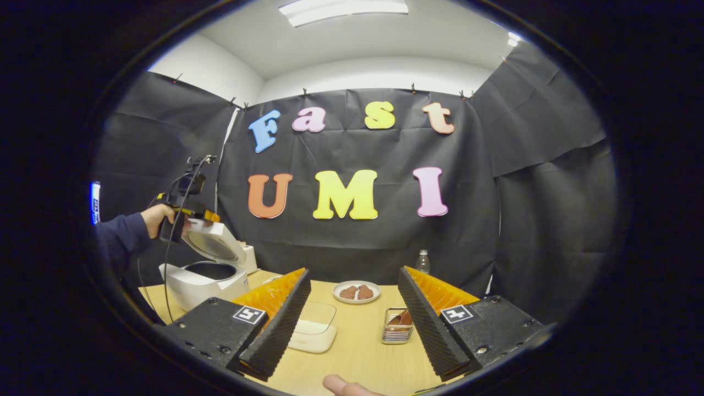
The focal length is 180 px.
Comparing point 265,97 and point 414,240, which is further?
point 265,97

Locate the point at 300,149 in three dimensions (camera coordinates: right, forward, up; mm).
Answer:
(-335, 1031, 373)

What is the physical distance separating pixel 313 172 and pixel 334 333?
921 millimetres

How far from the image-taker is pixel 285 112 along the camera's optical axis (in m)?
1.07

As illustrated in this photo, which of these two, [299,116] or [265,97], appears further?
[265,97]

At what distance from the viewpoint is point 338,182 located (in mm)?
999

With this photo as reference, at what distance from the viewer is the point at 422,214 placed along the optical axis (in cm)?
88.3

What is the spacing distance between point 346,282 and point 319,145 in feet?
2.94

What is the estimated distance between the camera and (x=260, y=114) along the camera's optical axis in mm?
1054

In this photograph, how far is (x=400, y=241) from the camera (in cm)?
88.2

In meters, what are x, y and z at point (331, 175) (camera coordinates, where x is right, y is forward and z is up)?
(-0.130, 1.009, 0.170)

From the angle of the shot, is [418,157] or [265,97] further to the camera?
[265,97]

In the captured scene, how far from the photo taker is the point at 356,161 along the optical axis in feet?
3.31

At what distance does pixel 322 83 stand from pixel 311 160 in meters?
1.48

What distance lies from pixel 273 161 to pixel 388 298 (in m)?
1.06

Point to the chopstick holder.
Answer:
[397, 333]

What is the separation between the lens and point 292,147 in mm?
1022

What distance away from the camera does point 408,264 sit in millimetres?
858
